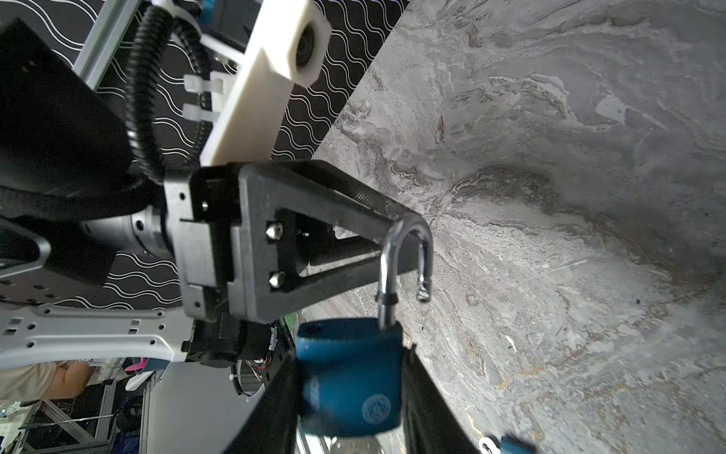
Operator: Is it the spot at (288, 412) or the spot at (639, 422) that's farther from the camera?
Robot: The spot at (639, 422)
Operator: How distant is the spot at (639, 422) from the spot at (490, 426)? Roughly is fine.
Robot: Approximately 10 centimeters
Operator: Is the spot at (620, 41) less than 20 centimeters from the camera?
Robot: No
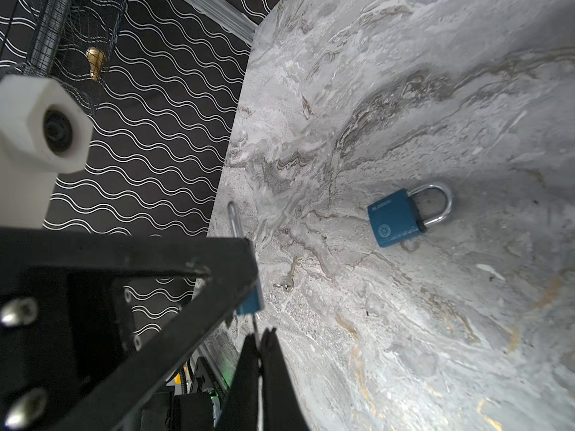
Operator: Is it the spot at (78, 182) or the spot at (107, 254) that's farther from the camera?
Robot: The spot at (78, 182)
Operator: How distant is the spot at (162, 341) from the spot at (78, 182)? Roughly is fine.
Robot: Approximately 57 centimeters
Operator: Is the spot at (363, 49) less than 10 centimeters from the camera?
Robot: No
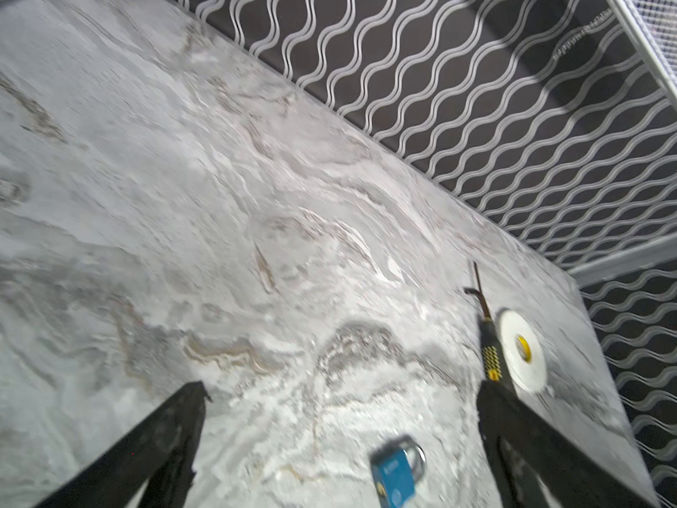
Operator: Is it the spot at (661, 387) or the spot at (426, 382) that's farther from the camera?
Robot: The spot at (661, 387)
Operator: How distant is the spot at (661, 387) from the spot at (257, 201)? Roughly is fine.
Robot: Approximately 90 centimeters
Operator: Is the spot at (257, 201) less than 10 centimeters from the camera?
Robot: No
